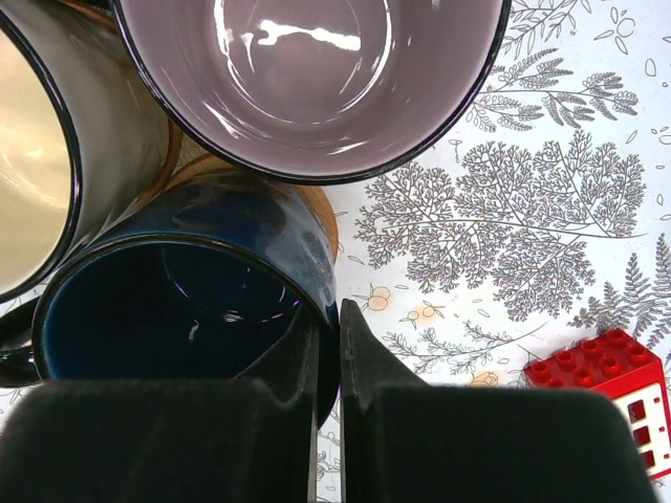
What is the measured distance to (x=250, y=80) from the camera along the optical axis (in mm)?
172

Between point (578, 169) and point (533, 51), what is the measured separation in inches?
2.52

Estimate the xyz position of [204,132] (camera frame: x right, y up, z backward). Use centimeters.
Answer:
(-3.1, 3.0, -9.8)

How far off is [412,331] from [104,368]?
0.158 meters

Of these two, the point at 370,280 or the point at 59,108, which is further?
the point at 370,280

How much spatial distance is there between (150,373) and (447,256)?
0.152 metres

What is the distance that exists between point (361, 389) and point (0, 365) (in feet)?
0.417

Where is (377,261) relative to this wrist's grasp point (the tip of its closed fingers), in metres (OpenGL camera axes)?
(0.024, 0.016, -0.069)

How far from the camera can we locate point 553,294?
23.7cm

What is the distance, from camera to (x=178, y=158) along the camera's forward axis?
0.618ft

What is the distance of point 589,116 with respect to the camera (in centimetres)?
20.0

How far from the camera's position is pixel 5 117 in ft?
0.536

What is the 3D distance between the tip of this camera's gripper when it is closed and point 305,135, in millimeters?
75

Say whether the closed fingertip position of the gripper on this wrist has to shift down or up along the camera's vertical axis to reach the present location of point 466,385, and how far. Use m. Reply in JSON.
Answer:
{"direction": "down", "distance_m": 0.063}

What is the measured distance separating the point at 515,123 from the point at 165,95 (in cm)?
16.5

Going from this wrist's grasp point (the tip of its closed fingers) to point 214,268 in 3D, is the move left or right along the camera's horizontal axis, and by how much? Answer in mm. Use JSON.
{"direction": "left", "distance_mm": 54}

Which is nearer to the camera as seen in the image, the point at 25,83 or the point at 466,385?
the point at 25,83

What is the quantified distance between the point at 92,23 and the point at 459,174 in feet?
0.531

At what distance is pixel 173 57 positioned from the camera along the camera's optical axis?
0.100 metres

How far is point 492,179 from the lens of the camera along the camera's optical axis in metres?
0.207

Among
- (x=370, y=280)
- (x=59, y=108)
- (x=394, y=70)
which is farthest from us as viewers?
(x=370, y=280)

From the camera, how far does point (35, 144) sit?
169mm

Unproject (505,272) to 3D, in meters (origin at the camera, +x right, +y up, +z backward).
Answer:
(0.094, -0.009, -0.228)

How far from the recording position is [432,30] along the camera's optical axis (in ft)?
0.395

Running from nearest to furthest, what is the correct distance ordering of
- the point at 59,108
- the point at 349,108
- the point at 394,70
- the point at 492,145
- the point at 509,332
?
1. the point at 59,108
2. the point at 394,70
3. the point at 349,108
4. the point at 492,145
5. the point at 509,332

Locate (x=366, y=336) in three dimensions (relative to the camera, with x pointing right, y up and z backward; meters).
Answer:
(0.008, -0.021, -0.105)

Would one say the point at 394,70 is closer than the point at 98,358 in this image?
No
